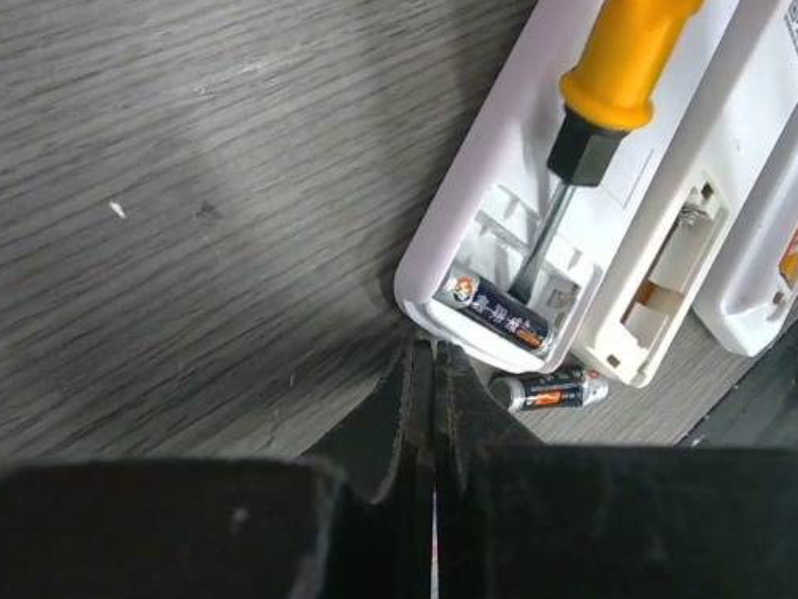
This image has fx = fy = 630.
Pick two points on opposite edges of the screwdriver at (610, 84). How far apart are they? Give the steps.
True span ~ 1.6 cm
Opposite edges: (575, 67), (650, 104)
Span in the image = sqrt((650 - 575)**2 + (104 - 67)**2) = 84 px
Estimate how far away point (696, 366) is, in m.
0.244
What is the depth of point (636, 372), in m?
0.182
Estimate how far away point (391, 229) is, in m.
0.140
